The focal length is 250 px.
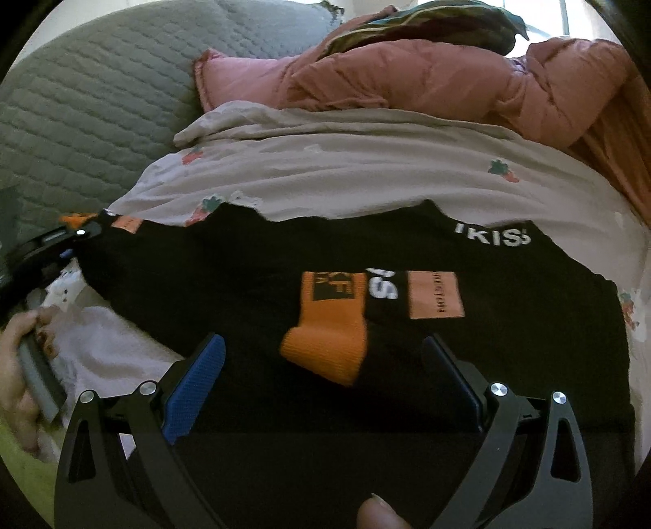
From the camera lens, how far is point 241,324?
0.174m

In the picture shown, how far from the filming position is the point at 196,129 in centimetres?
45.5

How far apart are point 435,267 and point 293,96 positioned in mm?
465

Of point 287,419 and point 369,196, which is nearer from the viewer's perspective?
point 287,419

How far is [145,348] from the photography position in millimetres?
166

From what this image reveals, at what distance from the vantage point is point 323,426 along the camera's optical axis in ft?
0.406

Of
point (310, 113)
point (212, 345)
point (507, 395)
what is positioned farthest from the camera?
point (310, 113)

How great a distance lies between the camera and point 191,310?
187 millimetres

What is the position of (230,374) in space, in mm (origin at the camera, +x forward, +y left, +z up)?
(147, 61, -70)

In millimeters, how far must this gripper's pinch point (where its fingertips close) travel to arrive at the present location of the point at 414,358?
58

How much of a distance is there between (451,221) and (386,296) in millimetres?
120

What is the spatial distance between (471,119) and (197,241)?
1.637 ft

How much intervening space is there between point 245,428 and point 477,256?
8.93 inches

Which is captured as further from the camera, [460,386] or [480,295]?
[480,295]

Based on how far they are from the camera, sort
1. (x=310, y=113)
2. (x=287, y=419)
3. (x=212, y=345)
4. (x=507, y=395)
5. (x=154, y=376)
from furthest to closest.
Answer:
(x=310, y=113) > (x=154, y=376) > (x=287, y=419) > (x=212, y=345) > (x=507, y=395)

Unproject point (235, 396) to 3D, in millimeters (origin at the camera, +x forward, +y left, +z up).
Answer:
(137, 56, -81)

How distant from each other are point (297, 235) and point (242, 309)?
3.57 inches

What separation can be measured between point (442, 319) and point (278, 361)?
0.118 meters

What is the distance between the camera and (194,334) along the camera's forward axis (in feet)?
0.558

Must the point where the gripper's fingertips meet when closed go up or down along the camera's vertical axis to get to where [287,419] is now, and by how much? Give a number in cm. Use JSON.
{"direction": "down", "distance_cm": 5.3}

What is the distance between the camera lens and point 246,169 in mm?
354

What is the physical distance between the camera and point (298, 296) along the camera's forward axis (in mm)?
190

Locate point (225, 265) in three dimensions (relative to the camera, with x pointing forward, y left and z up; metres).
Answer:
(0.206, 0.085, 0.002)

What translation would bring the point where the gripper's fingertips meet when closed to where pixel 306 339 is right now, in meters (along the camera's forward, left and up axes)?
(0.017, 0.011, -0.006)

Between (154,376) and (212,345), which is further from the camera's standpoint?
(154,376)

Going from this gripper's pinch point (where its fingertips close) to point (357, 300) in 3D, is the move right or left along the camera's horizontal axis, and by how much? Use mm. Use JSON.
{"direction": "right", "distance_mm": 23}

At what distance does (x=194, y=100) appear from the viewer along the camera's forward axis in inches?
21.01
